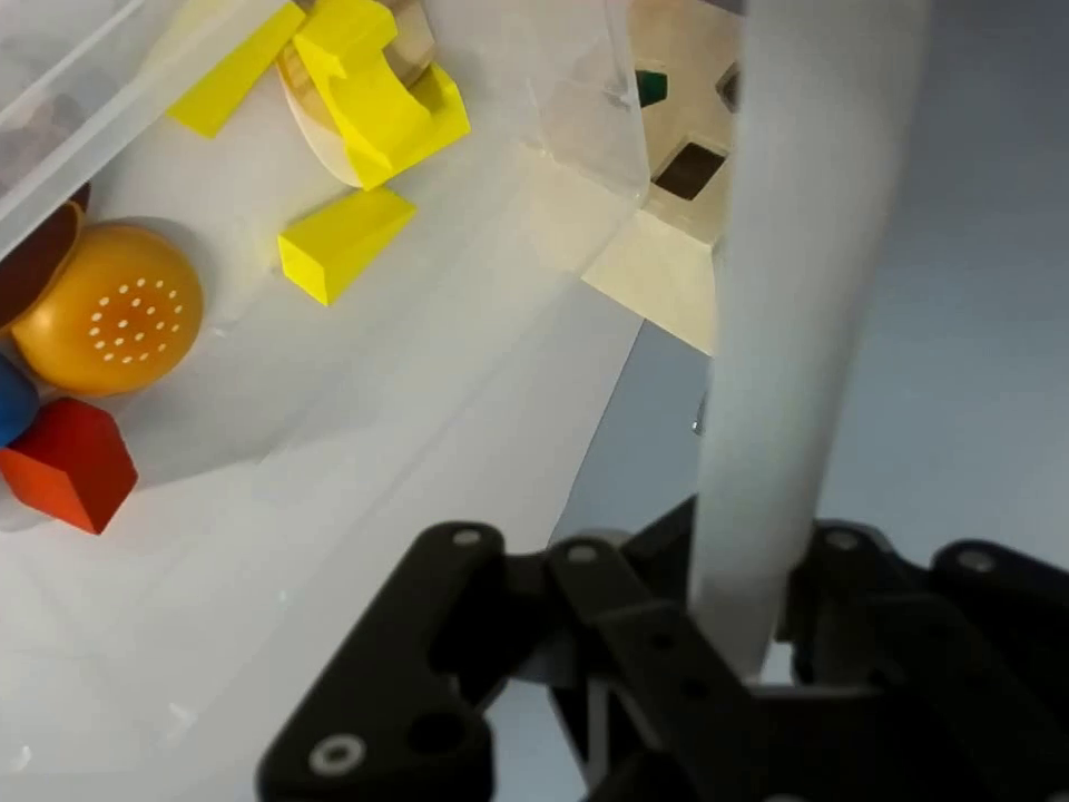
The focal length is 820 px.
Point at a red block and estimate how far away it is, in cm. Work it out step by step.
Position in the image: (68, 469)
Edge pixels: (33, 424), (115, 512)
Size in the image = sqrt((115 - 33)^2 + (512 - 424)^2) = 120 px
Actual size ≈ 4.6 cm
Depth = focal length * actual size / size in the image = 820 * 4.6 / 120 = 31.4 cm
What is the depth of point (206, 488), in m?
0.435
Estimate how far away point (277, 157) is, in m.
0.352
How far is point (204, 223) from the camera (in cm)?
34.4
